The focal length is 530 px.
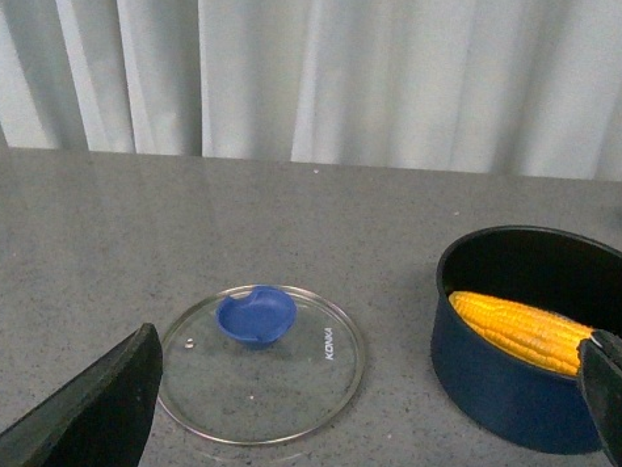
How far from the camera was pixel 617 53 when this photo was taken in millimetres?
605

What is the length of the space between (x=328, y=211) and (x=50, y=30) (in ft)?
1.483

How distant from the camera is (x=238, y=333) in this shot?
15.05 inches

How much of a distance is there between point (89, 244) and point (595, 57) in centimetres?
61.8

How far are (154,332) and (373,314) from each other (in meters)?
0.383

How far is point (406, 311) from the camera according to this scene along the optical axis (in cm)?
47.2

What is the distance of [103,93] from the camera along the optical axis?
713mm

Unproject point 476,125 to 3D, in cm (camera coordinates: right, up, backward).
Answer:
(21.8, 14.2, -68.4)

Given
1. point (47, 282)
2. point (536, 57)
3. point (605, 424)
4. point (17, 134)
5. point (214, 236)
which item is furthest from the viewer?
point (17, 134)

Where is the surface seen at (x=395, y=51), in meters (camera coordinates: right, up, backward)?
(0.107, 0.228, -0.657)

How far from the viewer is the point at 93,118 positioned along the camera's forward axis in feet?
2.395

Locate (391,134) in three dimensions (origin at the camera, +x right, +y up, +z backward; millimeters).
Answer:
(111, 135, -717)

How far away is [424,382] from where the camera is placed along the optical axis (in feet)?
1.315

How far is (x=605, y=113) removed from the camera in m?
0.649

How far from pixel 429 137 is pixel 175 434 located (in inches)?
19.61

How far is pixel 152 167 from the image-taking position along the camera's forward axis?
73.9 cm

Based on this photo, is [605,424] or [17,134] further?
[17,134]

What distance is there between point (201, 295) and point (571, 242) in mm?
326

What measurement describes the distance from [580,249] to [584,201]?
0.886 ft

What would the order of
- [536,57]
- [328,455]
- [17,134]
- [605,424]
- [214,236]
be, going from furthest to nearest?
[17,134]
[536,57]
[214,236]
[328,455]
[605,424]

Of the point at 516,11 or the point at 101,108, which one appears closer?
the point at 516,11

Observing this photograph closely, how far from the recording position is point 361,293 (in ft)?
1.622

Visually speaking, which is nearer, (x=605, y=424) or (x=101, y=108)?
(x=605, y=424)
